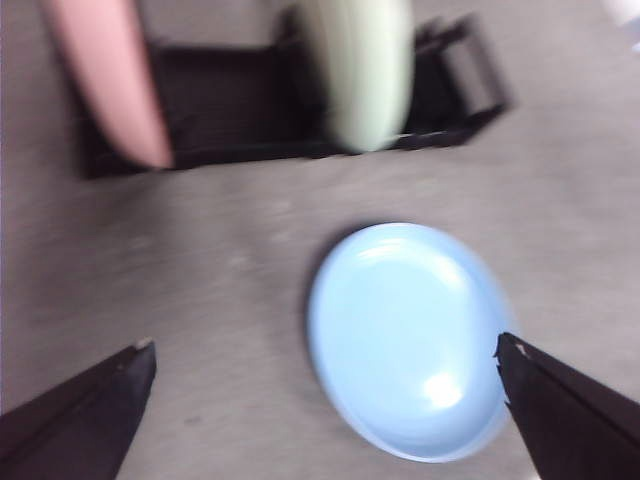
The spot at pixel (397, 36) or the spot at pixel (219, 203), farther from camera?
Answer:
The spot at pixel (219, 203)
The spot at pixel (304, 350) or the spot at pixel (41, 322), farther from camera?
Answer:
The spot at pixel (304, 350)
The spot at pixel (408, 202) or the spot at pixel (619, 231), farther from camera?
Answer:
The spot at pixel (619, 231)
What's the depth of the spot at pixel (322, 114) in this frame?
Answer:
38.7 centimetres
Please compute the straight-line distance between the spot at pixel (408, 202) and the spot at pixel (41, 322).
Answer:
33.6 centimetres
